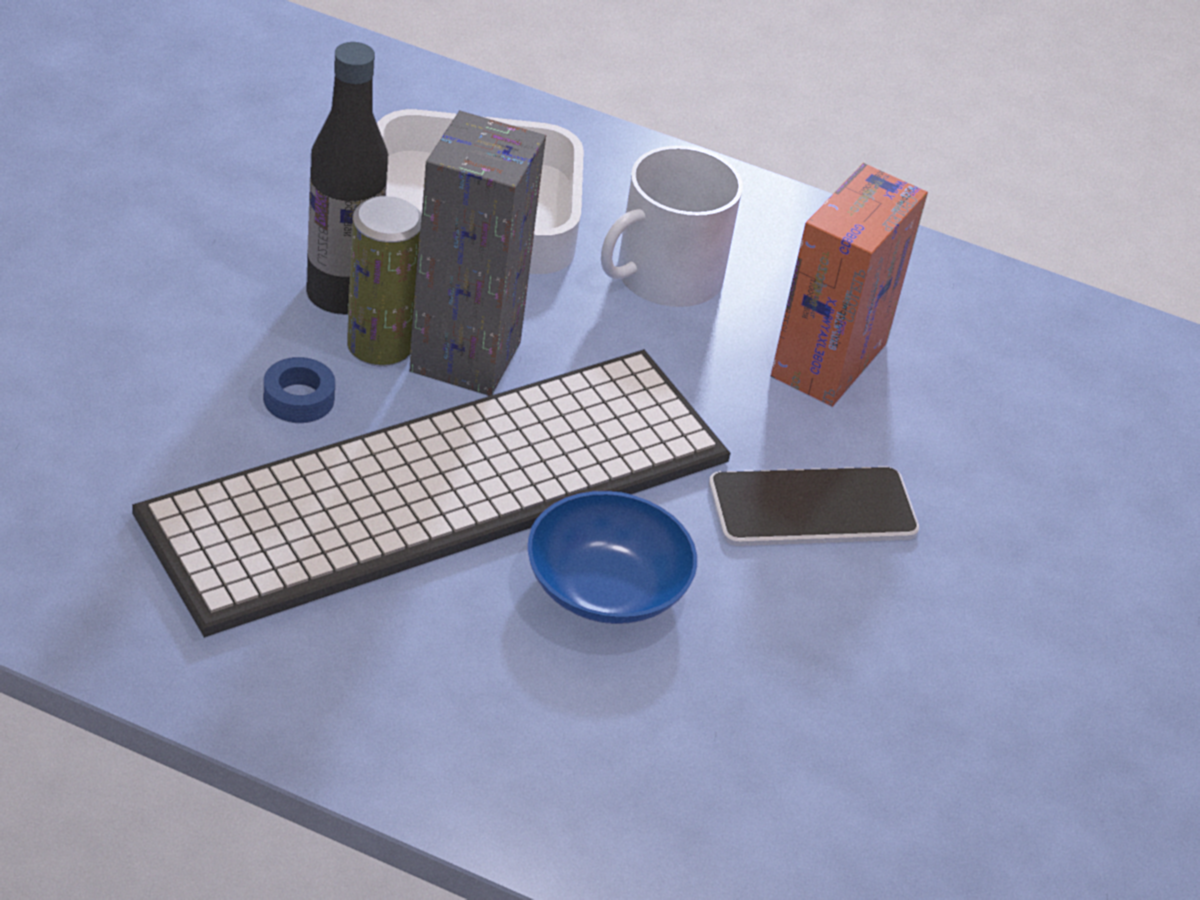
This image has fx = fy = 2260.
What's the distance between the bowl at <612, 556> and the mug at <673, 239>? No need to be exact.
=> 31 centimetres
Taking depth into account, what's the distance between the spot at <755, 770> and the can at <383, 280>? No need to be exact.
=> 47 centimetres
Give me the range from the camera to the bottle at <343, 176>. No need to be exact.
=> 172 centimetres
